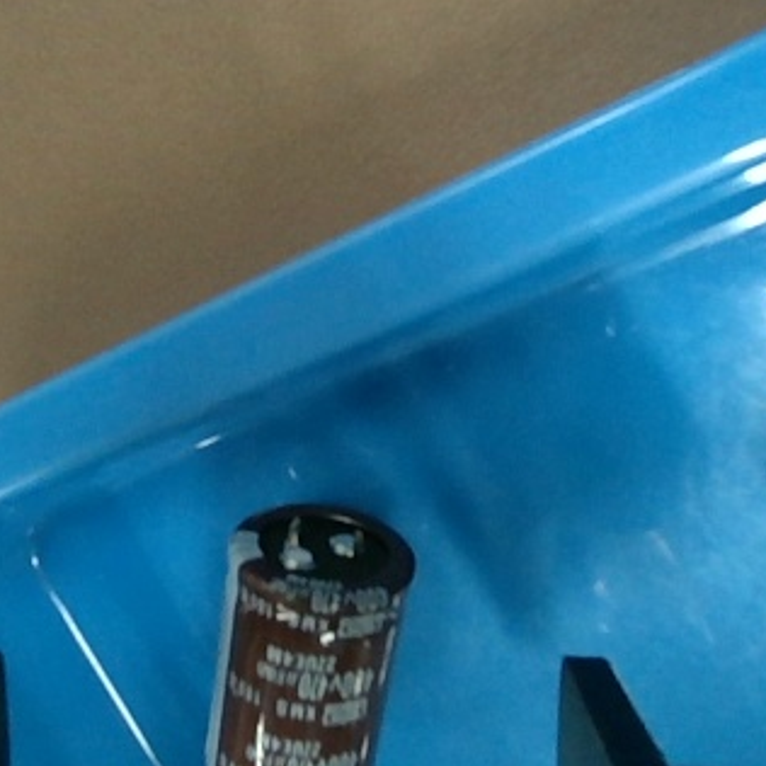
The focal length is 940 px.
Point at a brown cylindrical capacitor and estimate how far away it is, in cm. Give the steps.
Position in the image: (316, 573)
Endpoints: (222, 658), (385, 678)
Apparent size = √((385 - 222)² + (678 - 658)²) = 164 px
Real size ≈ 2.6 cm
Distance from the camera = focal length × real size / apparent size = 940 × 2.6 / 164 = 14.9 cm
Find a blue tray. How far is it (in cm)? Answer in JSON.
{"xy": [612, 367], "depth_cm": 14.7}
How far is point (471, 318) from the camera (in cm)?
14.9
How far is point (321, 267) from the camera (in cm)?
12.1
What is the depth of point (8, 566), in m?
0.172
